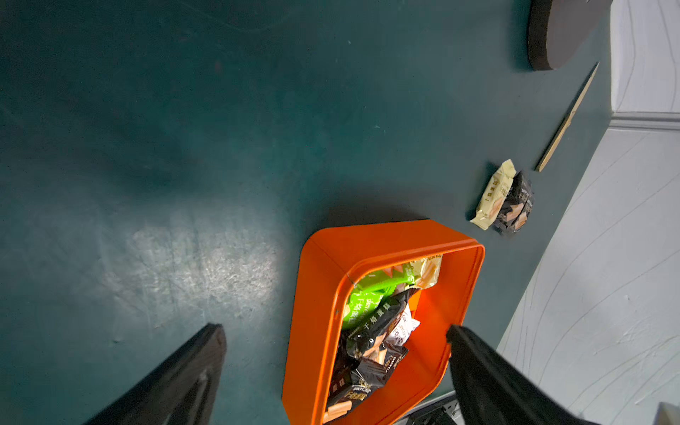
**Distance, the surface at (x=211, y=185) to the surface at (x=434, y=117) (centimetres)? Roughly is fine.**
It comes to 20 centimetres.

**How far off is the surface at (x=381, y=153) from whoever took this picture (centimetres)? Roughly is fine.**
Maybe 20 centimetres.

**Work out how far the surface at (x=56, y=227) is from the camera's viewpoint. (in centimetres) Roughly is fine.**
Approximately 11 centimetres.

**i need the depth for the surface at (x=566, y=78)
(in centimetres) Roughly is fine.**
36 centimetres from the camera.

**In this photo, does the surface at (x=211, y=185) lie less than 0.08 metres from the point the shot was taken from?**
No

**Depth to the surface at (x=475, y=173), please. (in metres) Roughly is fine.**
0.30 metres from the camera.

